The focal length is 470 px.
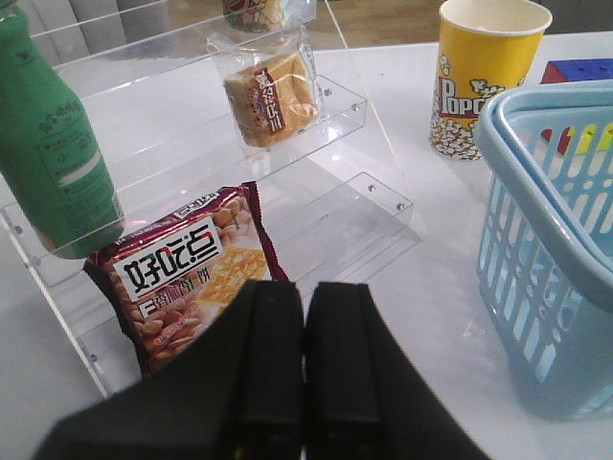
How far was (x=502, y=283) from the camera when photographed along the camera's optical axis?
41.8 cm

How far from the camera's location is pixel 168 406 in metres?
0.068

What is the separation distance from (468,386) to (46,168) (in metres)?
0.364

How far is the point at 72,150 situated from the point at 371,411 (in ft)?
1.005

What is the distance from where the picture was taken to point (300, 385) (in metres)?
0.079

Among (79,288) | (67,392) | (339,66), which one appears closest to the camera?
(67,392)

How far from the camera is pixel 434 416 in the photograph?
0.241ft

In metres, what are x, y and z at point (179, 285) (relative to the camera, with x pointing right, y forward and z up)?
(-0.100, 0.369, -0.060)

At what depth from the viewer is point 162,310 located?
1.205ft

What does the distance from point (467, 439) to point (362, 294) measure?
4.3cm

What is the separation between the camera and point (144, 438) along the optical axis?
2.40 inches

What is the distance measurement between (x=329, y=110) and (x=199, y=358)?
17.50 inches

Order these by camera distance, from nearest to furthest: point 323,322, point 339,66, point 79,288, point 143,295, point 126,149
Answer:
1. point 323,322
2. point 143,295
3. point 79,288
4. point 126,149
5. point 339,66

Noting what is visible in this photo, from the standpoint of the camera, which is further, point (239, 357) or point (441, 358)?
point (441, 358)

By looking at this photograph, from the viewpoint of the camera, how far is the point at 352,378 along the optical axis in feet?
0.262

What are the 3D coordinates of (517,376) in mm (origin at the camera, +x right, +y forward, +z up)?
(178, 401, -141)

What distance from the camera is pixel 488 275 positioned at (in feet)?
1.440

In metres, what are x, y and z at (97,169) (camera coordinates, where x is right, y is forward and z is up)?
(-0.153, 0.344, 0.029)

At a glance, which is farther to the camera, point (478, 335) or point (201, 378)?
point (478, 335)

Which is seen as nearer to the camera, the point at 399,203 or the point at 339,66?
the point at 399,203

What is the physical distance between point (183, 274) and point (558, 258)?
261 mm

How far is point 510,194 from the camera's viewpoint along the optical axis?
1.026ft

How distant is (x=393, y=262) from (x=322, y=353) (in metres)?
0.421
